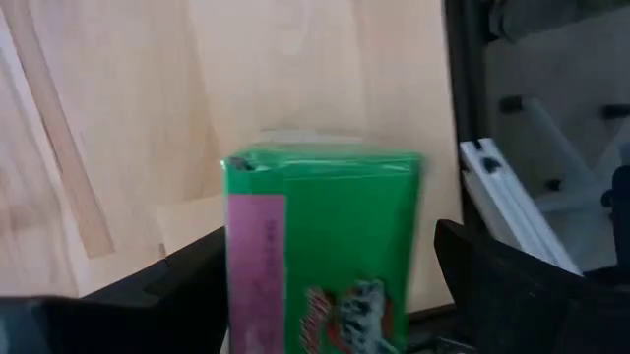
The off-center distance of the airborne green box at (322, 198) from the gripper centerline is 9 millimeters left.
